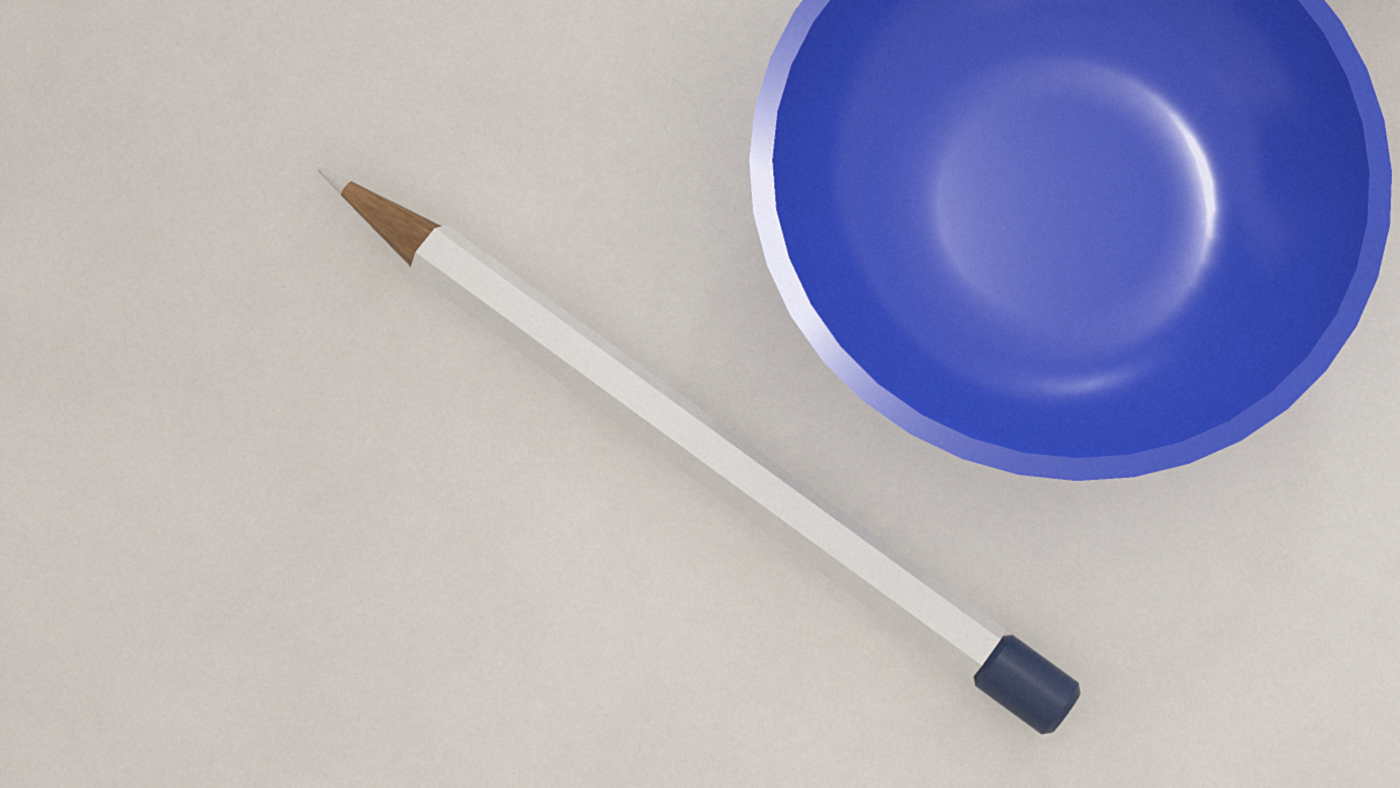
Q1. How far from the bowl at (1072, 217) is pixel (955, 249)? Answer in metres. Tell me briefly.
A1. About 0.017m.

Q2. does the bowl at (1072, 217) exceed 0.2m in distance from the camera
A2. Yes.

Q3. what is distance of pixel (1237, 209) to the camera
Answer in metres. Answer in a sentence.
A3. That's 0.309m.

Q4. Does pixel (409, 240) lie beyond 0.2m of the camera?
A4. Yes.

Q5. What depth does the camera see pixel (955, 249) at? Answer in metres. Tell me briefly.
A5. About 0.308m from the camera.

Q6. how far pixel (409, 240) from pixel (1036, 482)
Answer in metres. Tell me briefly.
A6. Close to 0.093m.

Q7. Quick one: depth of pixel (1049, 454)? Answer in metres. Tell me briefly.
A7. 0.285m or so.

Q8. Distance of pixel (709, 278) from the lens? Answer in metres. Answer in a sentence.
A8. The depth is 0.312m.

